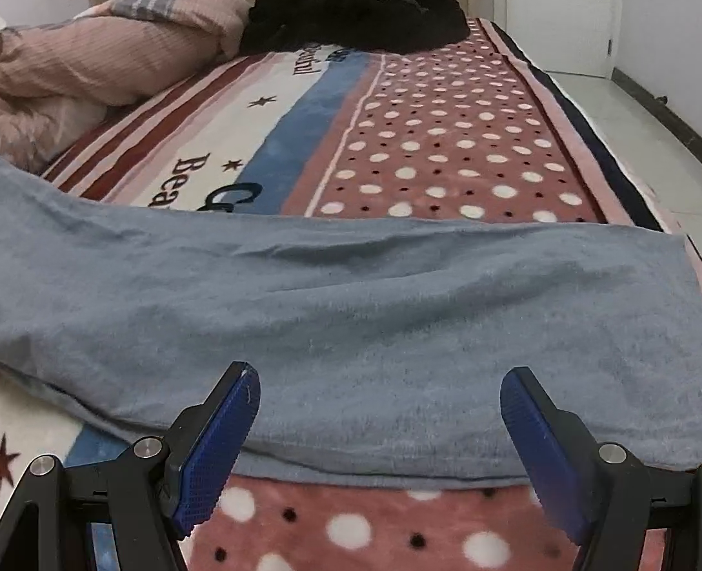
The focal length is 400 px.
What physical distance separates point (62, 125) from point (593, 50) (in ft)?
9.254

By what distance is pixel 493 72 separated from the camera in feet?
1.907

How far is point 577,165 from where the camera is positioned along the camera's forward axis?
1.118 ft

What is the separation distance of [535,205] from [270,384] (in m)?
0.241

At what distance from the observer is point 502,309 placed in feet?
0.729

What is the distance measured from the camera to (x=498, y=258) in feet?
0.775

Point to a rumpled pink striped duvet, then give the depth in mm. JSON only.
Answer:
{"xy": [83, 72], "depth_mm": 641}

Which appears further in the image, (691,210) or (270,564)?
(691,210)

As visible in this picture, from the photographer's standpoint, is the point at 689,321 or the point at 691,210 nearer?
the point at 689,321

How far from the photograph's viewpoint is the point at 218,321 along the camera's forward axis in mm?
228

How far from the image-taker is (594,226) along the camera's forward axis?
0.818 feet

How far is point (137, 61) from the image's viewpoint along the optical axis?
73.4 centimetres

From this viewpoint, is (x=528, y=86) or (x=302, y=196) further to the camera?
(x=528, y=86)

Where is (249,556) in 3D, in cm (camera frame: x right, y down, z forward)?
(-4.8, 12.4, 14.8)

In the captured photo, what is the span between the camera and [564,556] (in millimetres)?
125

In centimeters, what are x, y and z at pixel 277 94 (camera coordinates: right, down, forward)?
(-12.8, -31.8, 60.9)

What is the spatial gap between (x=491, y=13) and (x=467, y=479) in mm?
2574

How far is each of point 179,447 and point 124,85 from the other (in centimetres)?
98.8
